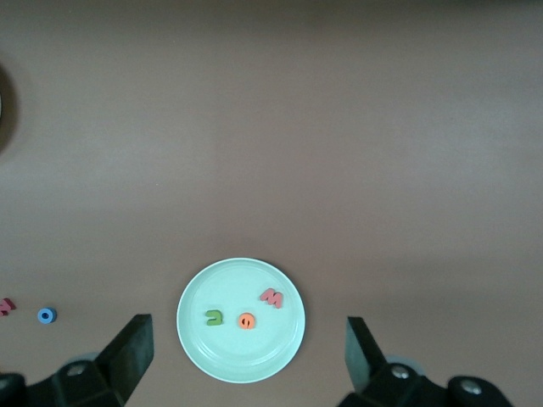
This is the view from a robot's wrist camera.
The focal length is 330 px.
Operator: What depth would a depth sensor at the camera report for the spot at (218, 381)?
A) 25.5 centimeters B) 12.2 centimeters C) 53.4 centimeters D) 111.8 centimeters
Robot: C
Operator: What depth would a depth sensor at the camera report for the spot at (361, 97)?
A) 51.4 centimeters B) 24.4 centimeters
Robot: A
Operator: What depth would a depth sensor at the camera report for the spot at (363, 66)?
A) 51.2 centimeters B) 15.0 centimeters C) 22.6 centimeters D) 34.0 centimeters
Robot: A
